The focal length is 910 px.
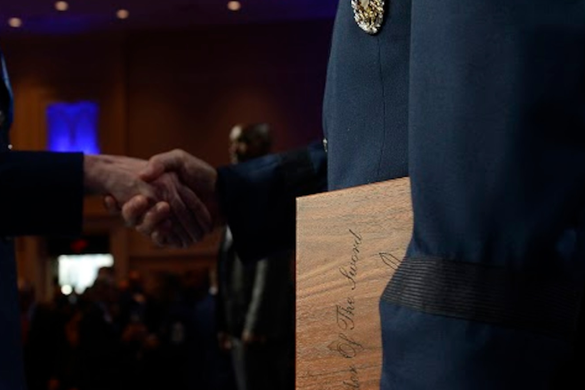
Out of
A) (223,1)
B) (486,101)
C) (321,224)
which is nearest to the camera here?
(486,101)

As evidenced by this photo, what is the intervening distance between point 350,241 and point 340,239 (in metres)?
0.01

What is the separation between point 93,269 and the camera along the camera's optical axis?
17.6 meters

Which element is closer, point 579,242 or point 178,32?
point 579,242

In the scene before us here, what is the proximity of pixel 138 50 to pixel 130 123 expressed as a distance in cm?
133

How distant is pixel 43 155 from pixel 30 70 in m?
15.8

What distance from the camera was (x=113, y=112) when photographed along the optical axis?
53.6 feet

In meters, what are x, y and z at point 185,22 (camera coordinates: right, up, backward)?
(-1.92, 3.07, -16.19)

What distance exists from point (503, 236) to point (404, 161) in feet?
0.73

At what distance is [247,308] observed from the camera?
15.4 feet

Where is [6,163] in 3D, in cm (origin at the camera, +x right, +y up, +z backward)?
(-48, 5, -152)

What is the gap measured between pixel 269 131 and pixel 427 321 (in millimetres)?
4504

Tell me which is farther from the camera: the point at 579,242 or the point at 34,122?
the point at 34,122

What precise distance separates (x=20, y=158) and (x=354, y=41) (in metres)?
0.75

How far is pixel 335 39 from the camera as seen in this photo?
1.09m

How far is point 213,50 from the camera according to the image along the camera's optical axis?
16195 millimetres

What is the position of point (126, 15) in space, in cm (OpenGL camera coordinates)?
(-287, 308, -1556)

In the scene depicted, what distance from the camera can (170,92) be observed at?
16347mm

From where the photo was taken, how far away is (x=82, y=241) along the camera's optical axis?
17.6 m

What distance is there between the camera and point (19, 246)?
16532 millimetres

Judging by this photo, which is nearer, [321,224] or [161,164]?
[321,224]

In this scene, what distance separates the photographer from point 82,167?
5.22 ft

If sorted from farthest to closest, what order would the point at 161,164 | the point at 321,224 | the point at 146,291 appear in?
1. the point at 146,291
2. the point at 161,164
3. the point at 321,224
